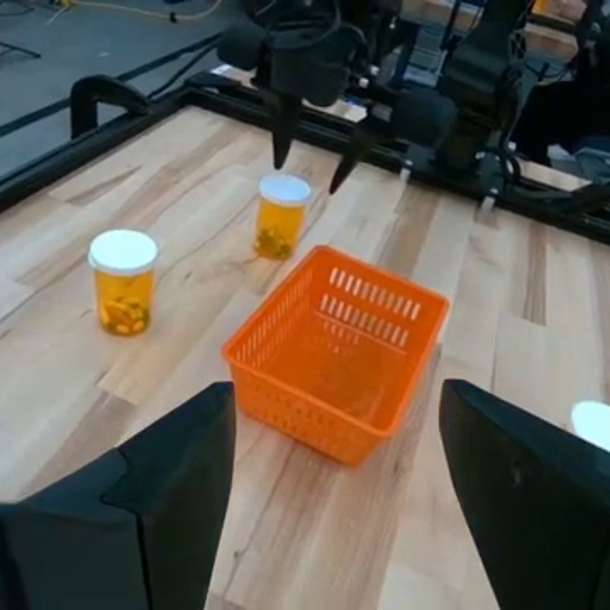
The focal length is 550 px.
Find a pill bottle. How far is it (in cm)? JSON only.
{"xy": [122, 256], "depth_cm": 36.8}
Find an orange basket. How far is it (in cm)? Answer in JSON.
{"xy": [326, 354], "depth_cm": 42.6}
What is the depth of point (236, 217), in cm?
55.3
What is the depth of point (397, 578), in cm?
30.3
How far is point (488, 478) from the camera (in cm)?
8.4
